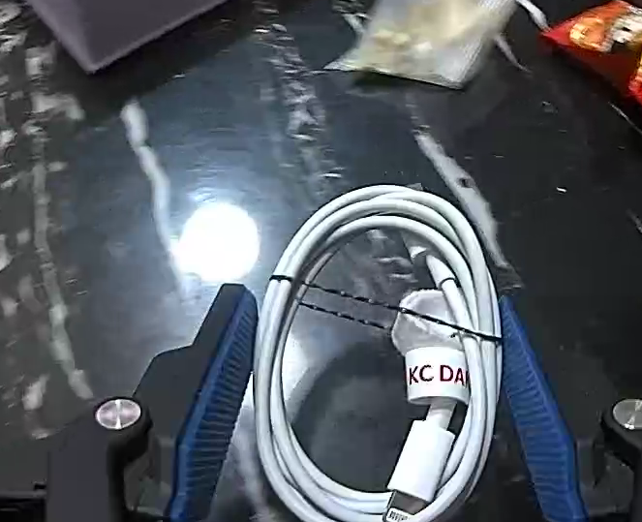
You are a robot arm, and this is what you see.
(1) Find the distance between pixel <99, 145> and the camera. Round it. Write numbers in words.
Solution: twenty centimetres
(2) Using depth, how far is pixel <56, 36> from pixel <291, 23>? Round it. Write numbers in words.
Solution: eleven centimetres
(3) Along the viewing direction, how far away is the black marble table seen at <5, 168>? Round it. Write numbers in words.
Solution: twenty centimetres
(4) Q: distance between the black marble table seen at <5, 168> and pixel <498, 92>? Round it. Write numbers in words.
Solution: nineteen centimetres
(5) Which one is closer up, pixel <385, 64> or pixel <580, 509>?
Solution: pixel <580, 509>
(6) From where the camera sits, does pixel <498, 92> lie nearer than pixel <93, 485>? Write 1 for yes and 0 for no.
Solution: 0
